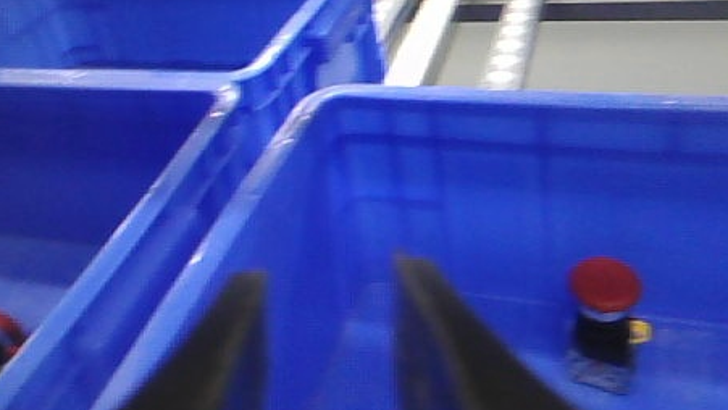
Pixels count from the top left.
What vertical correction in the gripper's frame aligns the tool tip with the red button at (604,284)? You'd move 0.180 metres down.
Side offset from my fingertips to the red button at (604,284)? About 0.157 metres to the right, I think.
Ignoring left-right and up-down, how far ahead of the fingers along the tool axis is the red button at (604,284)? 0.287 metres in the pointing direction.
